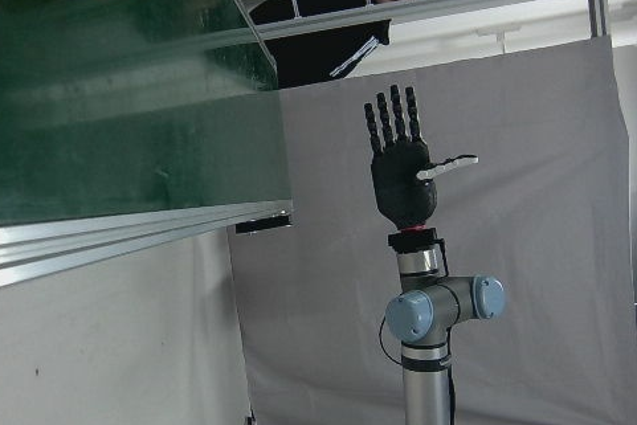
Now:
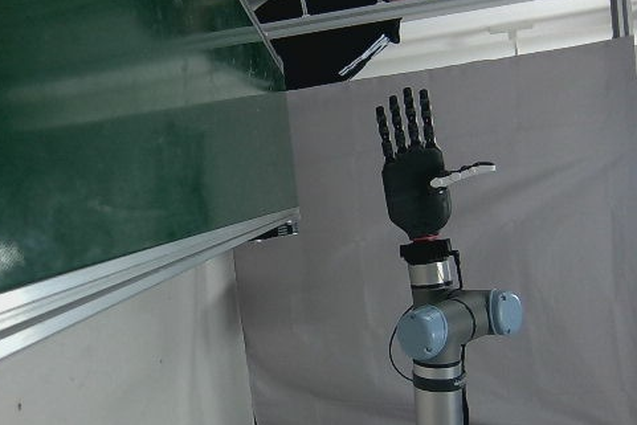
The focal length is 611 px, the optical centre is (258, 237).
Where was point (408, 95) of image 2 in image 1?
[395, 93]
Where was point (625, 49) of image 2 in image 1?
[603, 48]
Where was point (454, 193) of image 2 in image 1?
[440, 185]
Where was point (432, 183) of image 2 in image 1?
[418, 175]
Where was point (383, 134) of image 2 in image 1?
[371, 129]
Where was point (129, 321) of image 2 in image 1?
[133, 303]
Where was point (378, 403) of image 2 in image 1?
[370, 390]
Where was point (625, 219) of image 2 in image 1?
[605, 210]
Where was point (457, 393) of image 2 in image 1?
[443, 373]
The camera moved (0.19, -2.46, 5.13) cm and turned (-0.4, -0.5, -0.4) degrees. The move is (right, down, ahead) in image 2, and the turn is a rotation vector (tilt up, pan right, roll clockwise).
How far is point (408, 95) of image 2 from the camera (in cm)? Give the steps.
Match in image 1: (395, 93)
Lens distortion: small
Corrected for the turn = (395, 93) rotated by (0.4, 0.5, 0.4) degrees = (402, 89)
Shift in x = 402 - 408 = -6 px, too small to triangulate
Estimated depth ≈ 109.2 cm
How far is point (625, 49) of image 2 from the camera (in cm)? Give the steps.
Match in image 1: (603, 48)
Lens distortion: small
Corrected for the turn = (603, 48) rotated by (0.4, 0.5, 0.4) degrees = (612, 45)
Shift in x = 612 - 625 = -13 px
Pixels from centre = 612 - 258 = 354 px
Depth = (focal length * move right - pixels from centre * move ahead) / shift = (611 * 0.19 - 354 * 5.13) / (-13) = (116.09 - 1816.02) / (-13) = -1699.93 / (-13) = 130.8 cm
